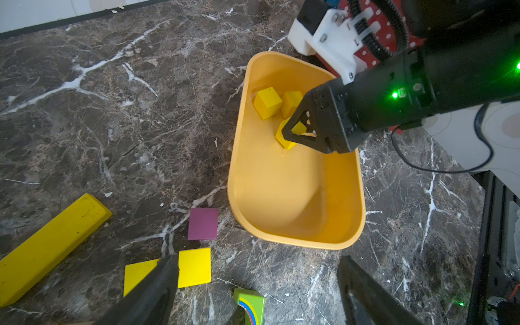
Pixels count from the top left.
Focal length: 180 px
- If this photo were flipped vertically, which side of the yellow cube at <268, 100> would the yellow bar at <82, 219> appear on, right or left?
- left
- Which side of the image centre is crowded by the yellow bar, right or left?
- left
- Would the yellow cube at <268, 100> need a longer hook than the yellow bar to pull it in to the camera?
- yes
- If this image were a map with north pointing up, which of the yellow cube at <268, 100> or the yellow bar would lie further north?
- the yellow cube
